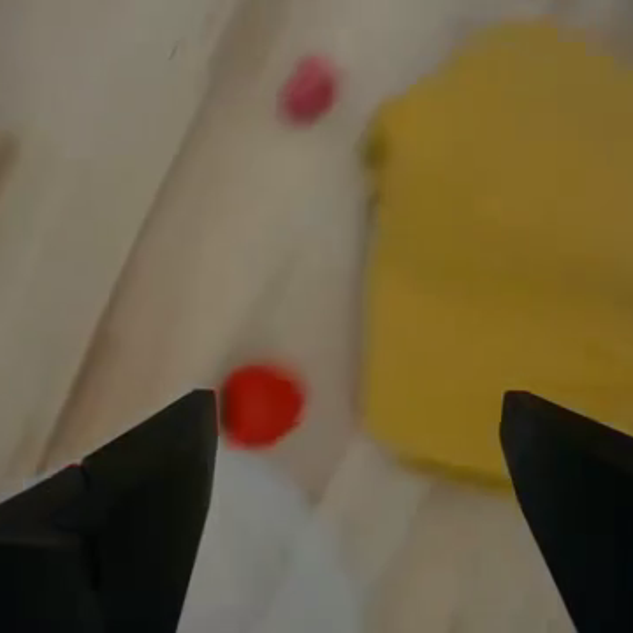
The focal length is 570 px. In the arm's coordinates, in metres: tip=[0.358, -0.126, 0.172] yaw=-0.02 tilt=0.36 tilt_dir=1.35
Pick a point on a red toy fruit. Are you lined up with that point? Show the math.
Red toy fruit: at (262, 394)
Where the gripper would land: (303, 360)
Offset right in the image: about -0.020 m
Offset up in the image: about -0.014 m
Image right, in the arm's axes = (cos(yaw), sin(yaw)) = (cos(-0.02), sin(-0.02)) = (1.000, -0.020)
Image up, in the arm's axes = (-sin(yaw), cos(yaw)) = (0.020, 1.000)
Move = offset right * image right + offset up * image up = -0.020 * (1.000, -0.020) + (-0.014) * (0.020, 1.000) = (-0.020, -0.014) m
Goal = tip + move = (0.358, -0.126) + (-0.020, -0.014) = (0.338, -0.140) m
Length of the move = sqrt((-0.020)^2 + (-0.014)^2) = 0.024 m
Lined up (within 0.02 m)? 0.024 >= 0.02, so no
